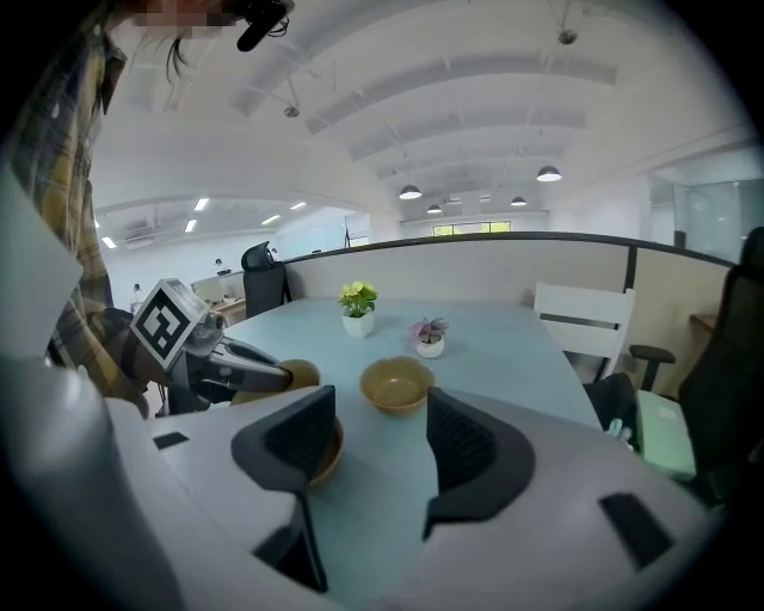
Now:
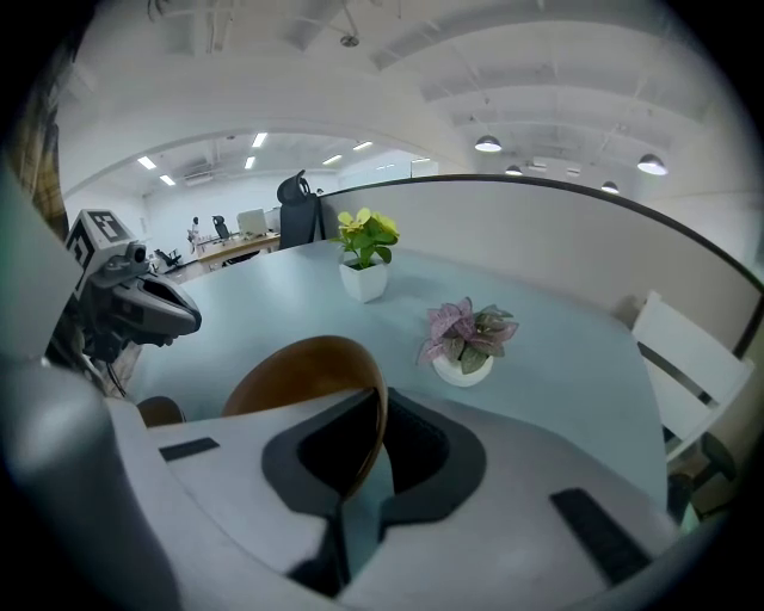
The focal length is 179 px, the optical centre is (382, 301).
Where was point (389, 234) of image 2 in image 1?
[373, 294]
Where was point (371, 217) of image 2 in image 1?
[363, 286]
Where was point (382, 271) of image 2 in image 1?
[370, 316]
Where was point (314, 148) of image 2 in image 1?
[252, 209]
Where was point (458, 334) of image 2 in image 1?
[425, 332]
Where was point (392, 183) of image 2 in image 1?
[351, 250]
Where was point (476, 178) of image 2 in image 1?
[410, 243]
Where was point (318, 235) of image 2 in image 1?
[285, 298]
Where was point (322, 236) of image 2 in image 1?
[289, 298]
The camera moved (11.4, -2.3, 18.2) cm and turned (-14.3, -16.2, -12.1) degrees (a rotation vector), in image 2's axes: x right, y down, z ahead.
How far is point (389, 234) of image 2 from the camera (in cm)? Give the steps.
Match in image 1: (373, 294)
Lens distortion: small
Corrected for the turn = (373, 294) rotated by (14.3, 16.2, 12.1) degrees = (432, 251)
Shift in x = 432 - 389 = 43 px
Pixels from centre = 432 - 382 = 50 px
Depth = (focal length * move right - pixels from centre * move ahead) / shift = (179 * 11.4 - 50 * 18.2) / 43 = (2040.6 - 910) / 43 = 1130.6 / 43 = 26.3 cm
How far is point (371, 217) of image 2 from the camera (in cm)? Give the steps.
Match in image 1: (363, 286)
Lens distortion: small
Corrected for the turn = (363, 286) rotated by (14.3, 16.2, 12.1) degrees = (423, 240)
Shift in x = 423 - 371 = 52 px
Pixels from centre = 423 - 382 = 41 px
Depth = (focal length * move right - pixels from centre * move ahead) / shift = (179 * 11.4 - 41 * 18.2) / 52 = (2040.6 - 746.2) / 52 = 1294.4 / 52 = 24.9 cm
